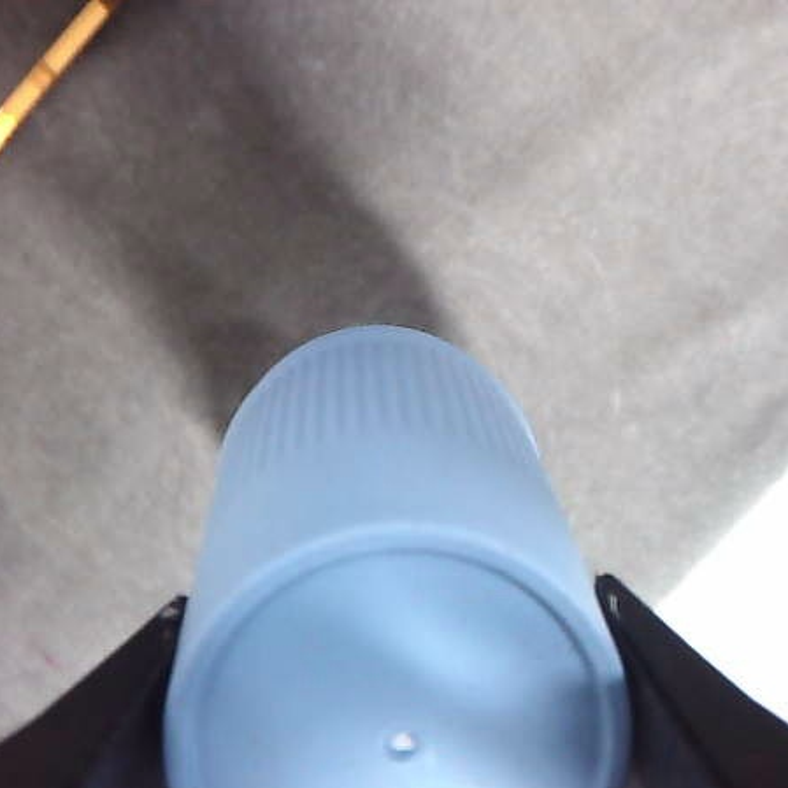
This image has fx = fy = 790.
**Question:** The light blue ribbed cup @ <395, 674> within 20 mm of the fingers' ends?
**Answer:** no

